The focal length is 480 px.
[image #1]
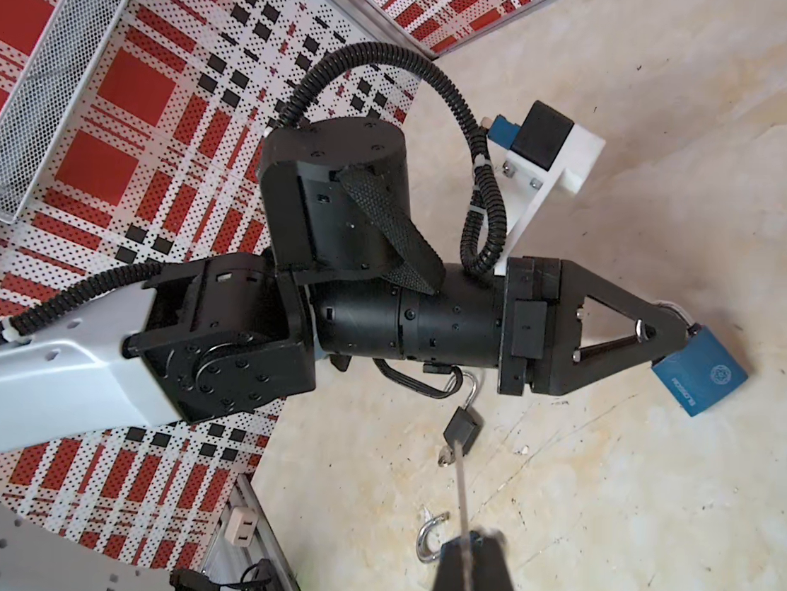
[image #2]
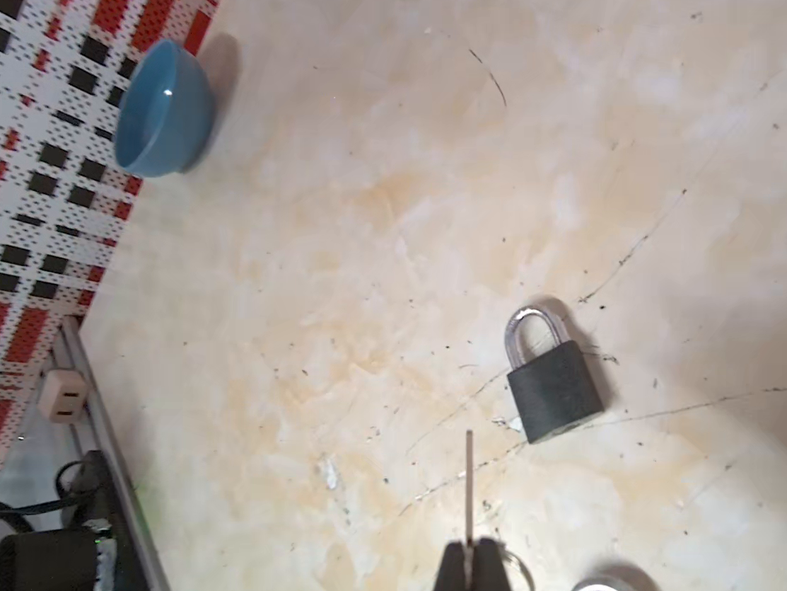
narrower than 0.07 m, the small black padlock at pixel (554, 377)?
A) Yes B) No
A
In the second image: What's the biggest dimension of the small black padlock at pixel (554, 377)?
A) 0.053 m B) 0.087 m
A
